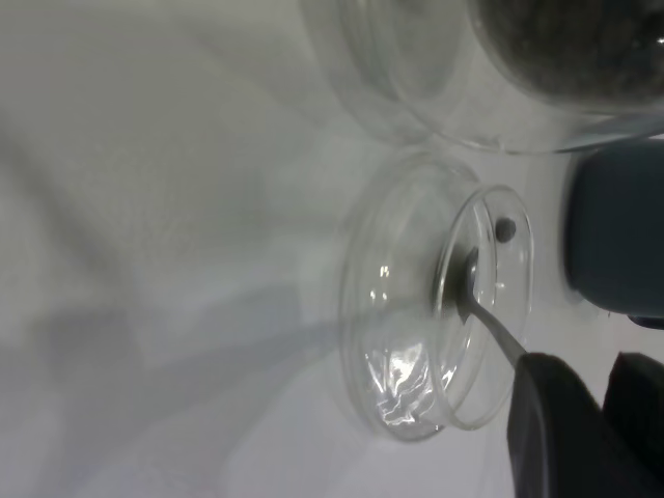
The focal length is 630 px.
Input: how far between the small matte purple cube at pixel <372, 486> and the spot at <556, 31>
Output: small matte purple cube not visible
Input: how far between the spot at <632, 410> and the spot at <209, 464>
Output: 3.6 inches
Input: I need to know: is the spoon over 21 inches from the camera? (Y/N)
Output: N
